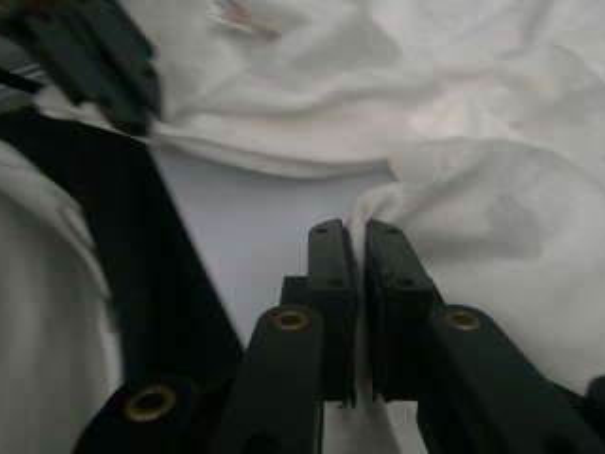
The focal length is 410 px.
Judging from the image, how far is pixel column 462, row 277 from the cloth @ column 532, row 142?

7.4 cm

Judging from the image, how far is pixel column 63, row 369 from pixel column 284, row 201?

12.3 cm

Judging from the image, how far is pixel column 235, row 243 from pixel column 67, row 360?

10.1 cm

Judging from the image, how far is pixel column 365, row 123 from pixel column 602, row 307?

10.2 cm

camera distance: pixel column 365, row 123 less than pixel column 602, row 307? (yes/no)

No

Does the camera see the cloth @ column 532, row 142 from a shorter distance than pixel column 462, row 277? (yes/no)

No

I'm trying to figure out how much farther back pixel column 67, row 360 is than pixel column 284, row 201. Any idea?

2.7 cm

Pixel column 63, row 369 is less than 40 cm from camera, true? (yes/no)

Yes

